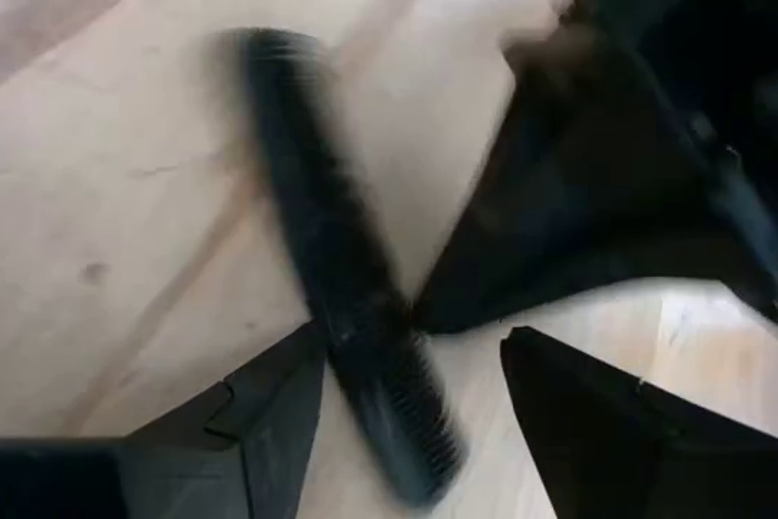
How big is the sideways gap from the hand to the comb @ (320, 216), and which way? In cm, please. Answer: 2.2 centimetres left
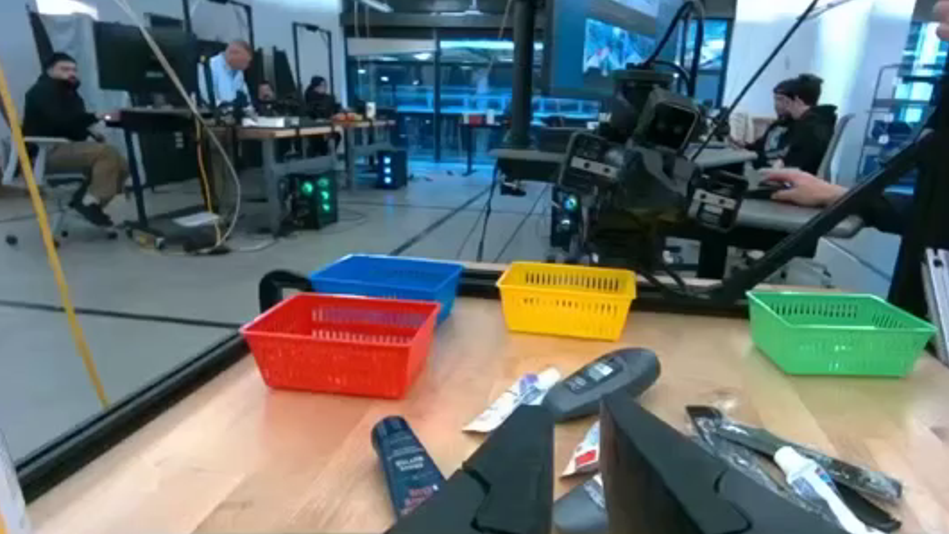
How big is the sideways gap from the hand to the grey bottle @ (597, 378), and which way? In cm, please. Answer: 5.7 centimetres right
